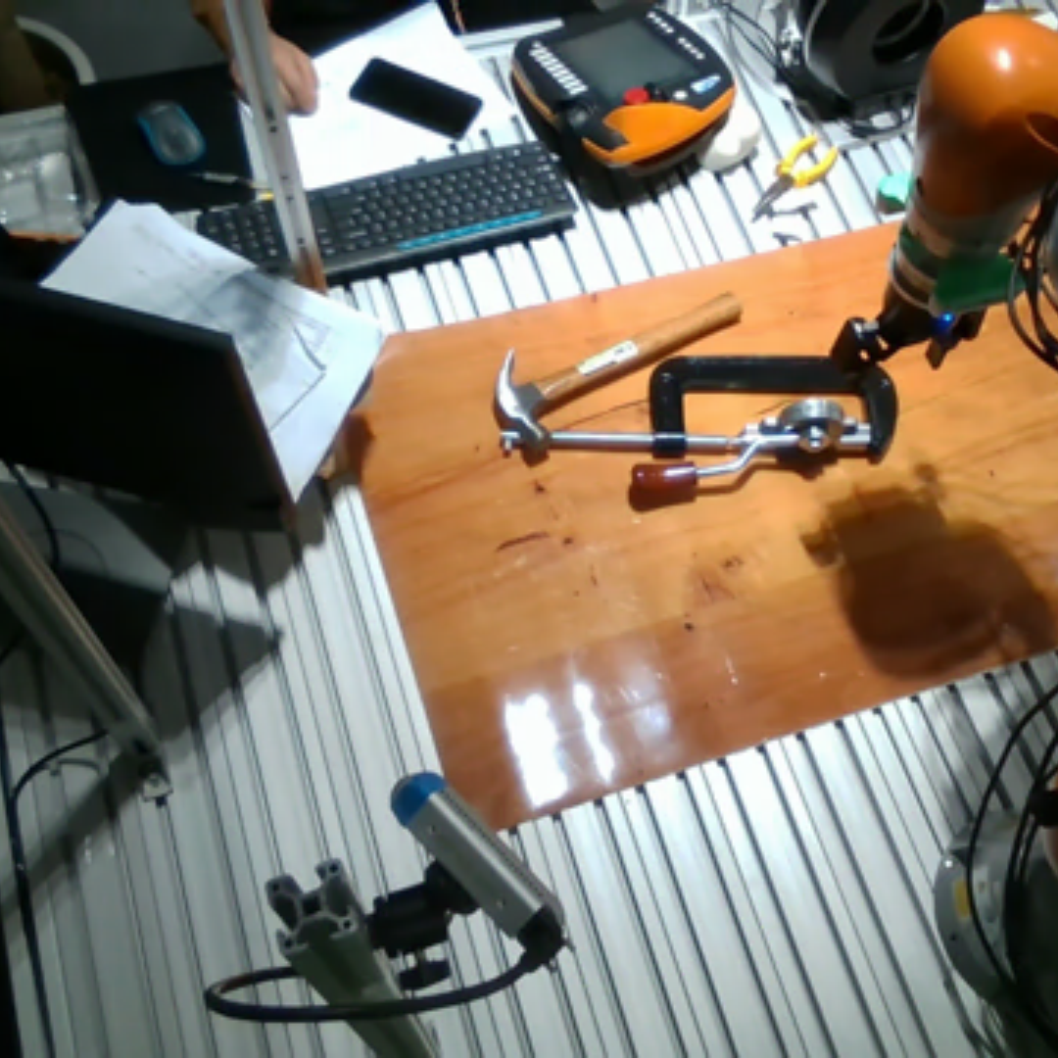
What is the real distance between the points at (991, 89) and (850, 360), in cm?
35.4
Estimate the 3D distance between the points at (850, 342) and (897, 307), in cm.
6.2
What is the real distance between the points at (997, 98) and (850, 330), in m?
0.33
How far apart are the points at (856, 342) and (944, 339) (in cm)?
9.9
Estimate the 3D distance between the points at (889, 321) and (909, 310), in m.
0.04
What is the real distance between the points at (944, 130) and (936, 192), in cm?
6.7
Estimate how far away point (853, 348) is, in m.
1.25
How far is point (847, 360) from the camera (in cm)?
126.0
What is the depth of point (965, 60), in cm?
96.0
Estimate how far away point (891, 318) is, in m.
1.23
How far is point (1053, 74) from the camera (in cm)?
95.4
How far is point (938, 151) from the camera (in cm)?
101.2
